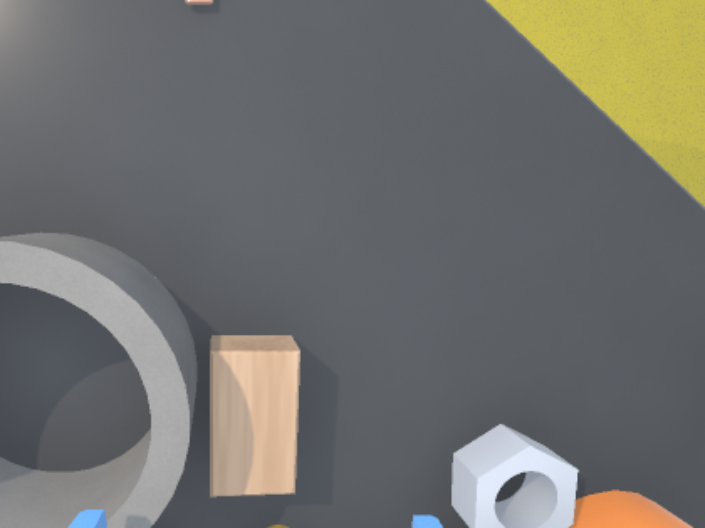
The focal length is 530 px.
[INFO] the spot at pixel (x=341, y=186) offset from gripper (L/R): right 1 in
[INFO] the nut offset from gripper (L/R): right 4 in
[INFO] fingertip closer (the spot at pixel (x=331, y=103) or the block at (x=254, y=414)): the block at (x=254, y=414)
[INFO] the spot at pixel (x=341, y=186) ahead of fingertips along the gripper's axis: 3 in
